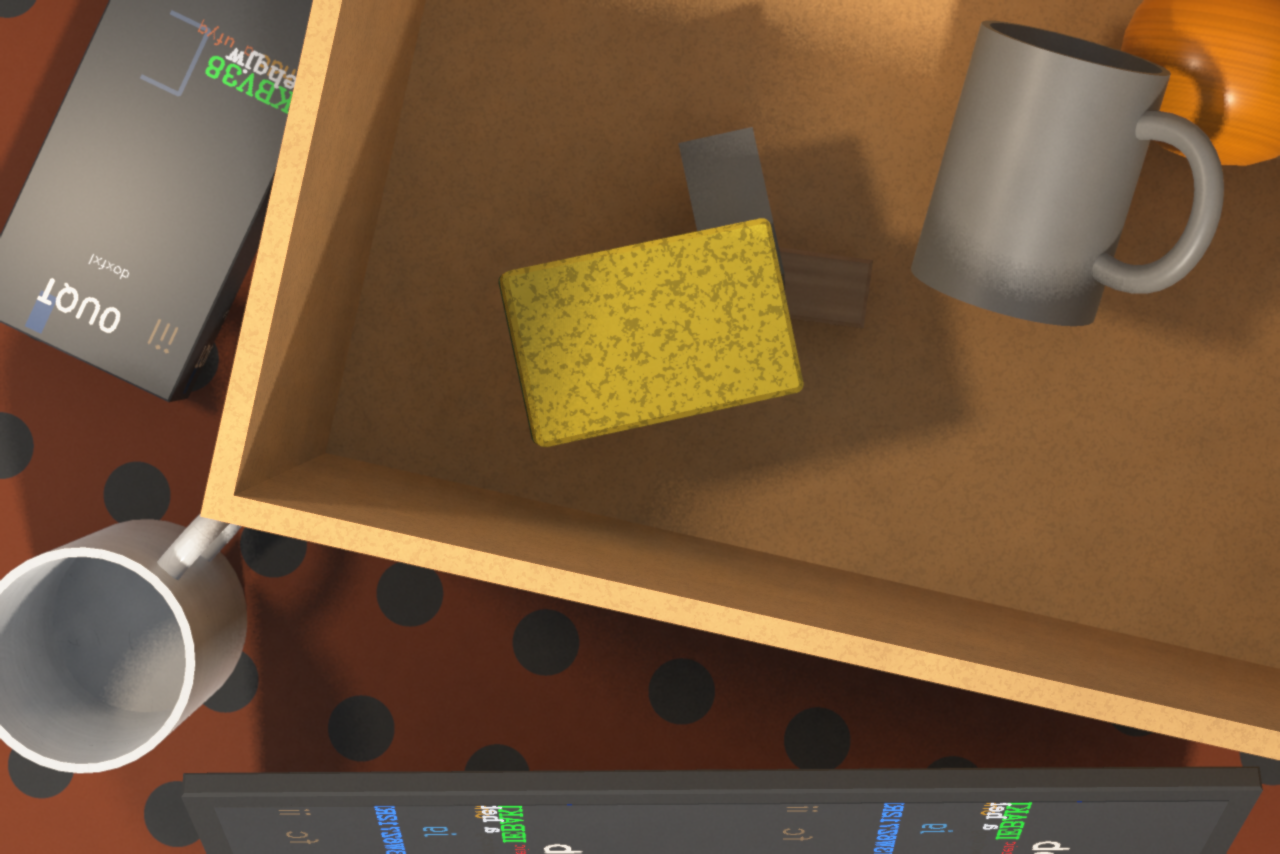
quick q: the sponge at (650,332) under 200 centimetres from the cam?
yep
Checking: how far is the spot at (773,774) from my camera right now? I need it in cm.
78
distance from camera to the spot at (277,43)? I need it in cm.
91
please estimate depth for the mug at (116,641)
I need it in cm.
96
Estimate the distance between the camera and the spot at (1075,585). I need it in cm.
96
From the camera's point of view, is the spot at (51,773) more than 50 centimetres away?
yep
